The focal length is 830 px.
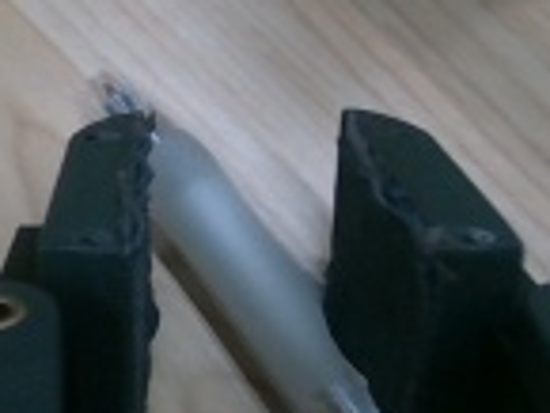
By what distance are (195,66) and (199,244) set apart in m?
0.032

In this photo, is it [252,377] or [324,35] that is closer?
[252,377]

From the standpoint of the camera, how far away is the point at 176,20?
131 mm

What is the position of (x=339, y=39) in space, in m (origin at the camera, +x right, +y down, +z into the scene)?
(0.010, -0.026, 0.130)

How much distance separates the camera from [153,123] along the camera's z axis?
12.2cm

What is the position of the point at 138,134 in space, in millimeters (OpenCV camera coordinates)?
(-15, -8, 88)

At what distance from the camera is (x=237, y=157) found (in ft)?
0.396

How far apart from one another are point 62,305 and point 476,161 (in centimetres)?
7.2

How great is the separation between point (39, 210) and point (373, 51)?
0.057m

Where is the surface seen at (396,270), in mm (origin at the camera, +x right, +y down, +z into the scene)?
(10, 6, 76)

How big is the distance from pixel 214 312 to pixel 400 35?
5.3 centimetres

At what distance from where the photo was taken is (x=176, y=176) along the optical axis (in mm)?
116

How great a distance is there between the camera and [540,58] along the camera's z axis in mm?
130

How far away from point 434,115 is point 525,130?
13mm

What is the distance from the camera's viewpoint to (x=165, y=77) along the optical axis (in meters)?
0.126

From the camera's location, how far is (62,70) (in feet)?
0.413

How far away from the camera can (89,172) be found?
3.15 inches

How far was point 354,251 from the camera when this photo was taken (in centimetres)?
8.5
